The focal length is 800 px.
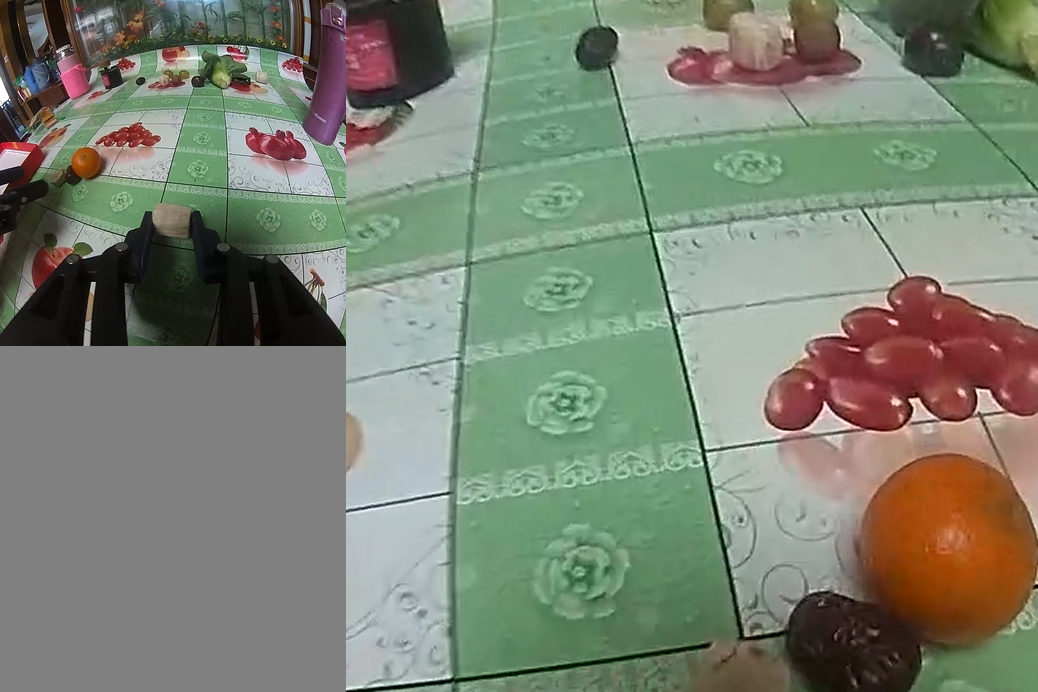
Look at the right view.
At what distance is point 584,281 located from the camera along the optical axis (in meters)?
0.23

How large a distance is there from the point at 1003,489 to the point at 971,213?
13.9 cm

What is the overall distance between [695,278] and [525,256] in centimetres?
5.5

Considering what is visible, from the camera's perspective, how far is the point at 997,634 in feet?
0.46

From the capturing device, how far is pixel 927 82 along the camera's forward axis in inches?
13.11

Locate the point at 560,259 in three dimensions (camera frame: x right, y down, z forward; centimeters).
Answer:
(-3.9, -2.7, 24.0)

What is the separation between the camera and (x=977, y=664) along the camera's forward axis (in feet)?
0.45

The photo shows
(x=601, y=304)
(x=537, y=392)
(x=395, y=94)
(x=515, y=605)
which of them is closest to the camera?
(x=515, y=605)

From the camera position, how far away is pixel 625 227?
0.820 feet

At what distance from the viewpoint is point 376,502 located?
17.4cm

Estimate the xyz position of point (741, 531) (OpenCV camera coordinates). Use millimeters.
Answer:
(10, 38, 162)

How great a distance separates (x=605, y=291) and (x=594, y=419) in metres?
0.05

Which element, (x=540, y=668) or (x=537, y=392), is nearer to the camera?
(x=540, y=668)

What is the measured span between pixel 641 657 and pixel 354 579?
0.07 m

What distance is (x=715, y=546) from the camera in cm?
16.0

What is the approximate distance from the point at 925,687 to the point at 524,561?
8.5 centimetres

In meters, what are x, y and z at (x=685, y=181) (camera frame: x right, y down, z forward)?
(-0.002, -0.056, 0.269)

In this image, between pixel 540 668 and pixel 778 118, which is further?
pixel 778 118

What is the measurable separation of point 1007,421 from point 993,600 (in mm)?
65

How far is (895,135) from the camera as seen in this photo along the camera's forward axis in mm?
291

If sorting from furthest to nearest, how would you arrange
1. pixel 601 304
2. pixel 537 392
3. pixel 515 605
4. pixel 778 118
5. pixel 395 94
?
1. pixel 395 94
2. pixel 778 118
3. pixel 601 304
4. pixel 537 392
5. pixel 515 605

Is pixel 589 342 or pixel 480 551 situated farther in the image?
pixel 589 342

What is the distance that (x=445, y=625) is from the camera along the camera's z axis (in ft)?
0.49
